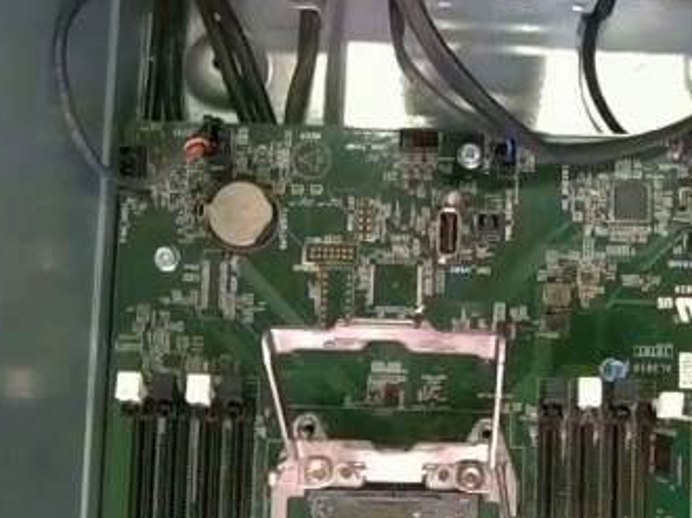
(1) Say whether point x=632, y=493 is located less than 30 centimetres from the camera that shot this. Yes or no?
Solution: yes
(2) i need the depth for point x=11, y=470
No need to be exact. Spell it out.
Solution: twenty-two centimetres
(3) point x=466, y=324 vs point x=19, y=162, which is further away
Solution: point x=466, y=324
